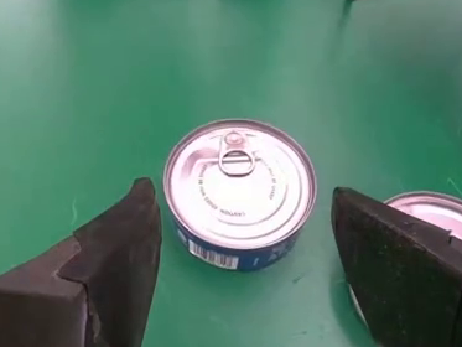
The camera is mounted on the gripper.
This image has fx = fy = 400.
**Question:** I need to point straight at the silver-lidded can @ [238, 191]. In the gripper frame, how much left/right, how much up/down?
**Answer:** Right by 0.4 centimetres; down by 5.5 centimetres

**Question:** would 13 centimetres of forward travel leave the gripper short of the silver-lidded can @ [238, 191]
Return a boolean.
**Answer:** False

